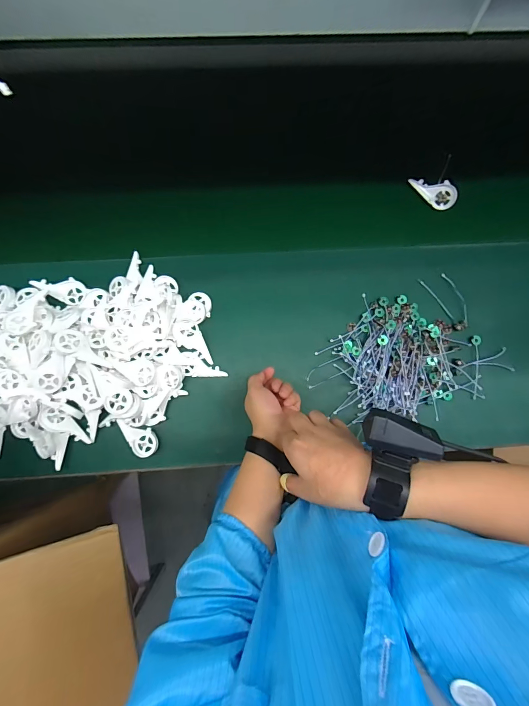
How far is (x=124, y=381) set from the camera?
1.830ft

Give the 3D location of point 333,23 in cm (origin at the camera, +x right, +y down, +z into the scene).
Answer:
(5.7, -27.5, 27.8)

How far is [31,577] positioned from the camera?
0.42 metres

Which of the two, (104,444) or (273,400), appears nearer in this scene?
(273,400)

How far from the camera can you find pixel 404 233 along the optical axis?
2.427ft

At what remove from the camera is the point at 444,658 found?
19.2cm

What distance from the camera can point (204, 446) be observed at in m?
0.60

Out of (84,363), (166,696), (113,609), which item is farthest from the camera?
(84,363)

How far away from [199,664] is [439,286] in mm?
664

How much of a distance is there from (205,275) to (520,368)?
63.7 cm

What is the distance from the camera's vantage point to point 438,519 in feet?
0.98

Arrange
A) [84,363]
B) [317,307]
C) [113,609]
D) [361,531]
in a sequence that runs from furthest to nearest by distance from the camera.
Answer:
[317,307] → [84,363] → [113,609] → [361,531]

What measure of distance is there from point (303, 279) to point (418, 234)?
12.17 inches

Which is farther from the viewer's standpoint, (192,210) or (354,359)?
(192,210)

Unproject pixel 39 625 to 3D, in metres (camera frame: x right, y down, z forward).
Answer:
(-0.281, 0.340, 0.416)

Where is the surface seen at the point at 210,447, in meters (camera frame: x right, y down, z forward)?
(-0.098, 0.171, 0.605)

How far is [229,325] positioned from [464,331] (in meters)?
0.45

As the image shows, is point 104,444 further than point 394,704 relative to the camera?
Yes

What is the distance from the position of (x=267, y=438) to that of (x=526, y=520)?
0.896 feet

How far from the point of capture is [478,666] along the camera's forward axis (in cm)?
18.3

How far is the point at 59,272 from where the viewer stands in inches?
24.03

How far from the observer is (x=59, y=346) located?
535mm

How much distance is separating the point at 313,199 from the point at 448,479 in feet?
2.28
